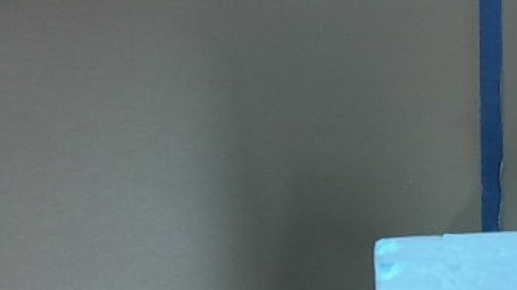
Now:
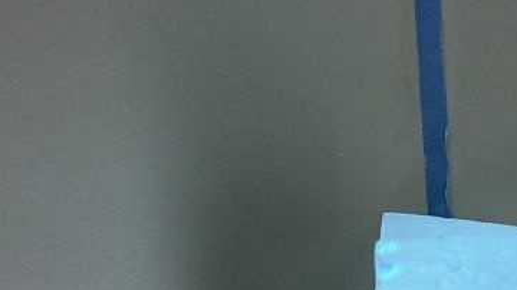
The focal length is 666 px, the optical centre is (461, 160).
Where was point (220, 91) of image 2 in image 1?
[307, 122]
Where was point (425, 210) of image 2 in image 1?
[480, 232]
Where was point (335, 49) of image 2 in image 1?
[408, 90]
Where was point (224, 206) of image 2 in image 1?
[306, 222]
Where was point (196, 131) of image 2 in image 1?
[285, 157]
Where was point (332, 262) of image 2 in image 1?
hidden
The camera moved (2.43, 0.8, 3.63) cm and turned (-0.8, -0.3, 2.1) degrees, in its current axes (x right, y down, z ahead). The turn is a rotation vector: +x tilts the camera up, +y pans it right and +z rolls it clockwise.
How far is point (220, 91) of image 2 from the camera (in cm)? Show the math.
Same point in image 1: (307, 122)
Lens distortion: small
Corrected for the turn = (307, 122) rotated by (0.8, 0.3, -2.1) degrees = (309, 118)
Parallax in x = 309 - 220 = 89 px
Pixels from centre = 309 - 461 = -152 px
Depth = (focal length * move right - pixels from centre * move ahead) / parallax = (666 * 2.43 - (-152) * 3.63) / 89 = (1618.38 - (-551.76)) / 89 = 2170.14 / 89 = 24.4 cm
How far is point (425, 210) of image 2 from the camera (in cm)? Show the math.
Same point in image 1: (480, 232)
Lens distortion: small
Corrected for the turn = (480, 232) rotated by (0.8, 0.3, -2.1) degrees = (486, 222)
Parallax in x = 486 - 425 = 61 px
Pixels from centre = 486 - 461 = 25 px
Depth = (focal length * move right - pixels from centre * move ahead) / parallax = (666 * 2.43 - 25 * 3.63) / 61 = (1618.38 - 90.75) / 61 = 1527.63 / 61 = 25.0 cm
